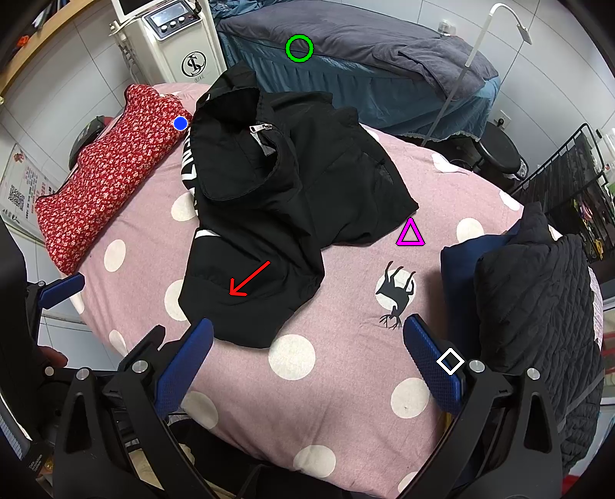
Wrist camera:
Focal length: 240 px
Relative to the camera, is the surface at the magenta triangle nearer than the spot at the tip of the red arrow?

no

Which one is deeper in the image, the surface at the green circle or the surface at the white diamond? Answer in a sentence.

Of the surface at the white diamond and the surface at the green circle, the one farther from the camera is the surface at the green circle.

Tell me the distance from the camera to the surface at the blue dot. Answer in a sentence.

From the viewpoint of this photo, the surface at the blue dot is 44.3cm away.

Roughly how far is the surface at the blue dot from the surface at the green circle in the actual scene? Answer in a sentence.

The real-world distance between the surface at the blue dot and the surface at the green circle is approximately 83.9cm.

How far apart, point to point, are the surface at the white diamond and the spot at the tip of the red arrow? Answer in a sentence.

The actual distance between the surface at the white diamond and the spot at the tip of the red arrow is close to 28.7cm.

